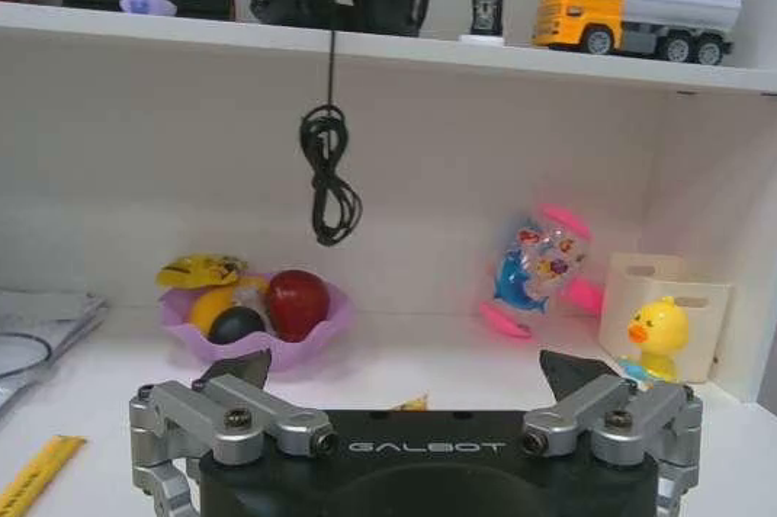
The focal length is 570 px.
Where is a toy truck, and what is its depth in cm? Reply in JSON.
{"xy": [636, 12], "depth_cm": 56.2}
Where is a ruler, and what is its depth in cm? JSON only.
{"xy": [7, 507], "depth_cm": 38.0}
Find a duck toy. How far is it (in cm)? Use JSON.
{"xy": [661, 337], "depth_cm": 53.8}
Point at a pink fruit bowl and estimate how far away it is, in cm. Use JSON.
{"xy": [257, 308], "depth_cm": 65.1}
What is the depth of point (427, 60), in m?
0.480
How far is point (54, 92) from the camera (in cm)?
66.8
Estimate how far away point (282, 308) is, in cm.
63.8
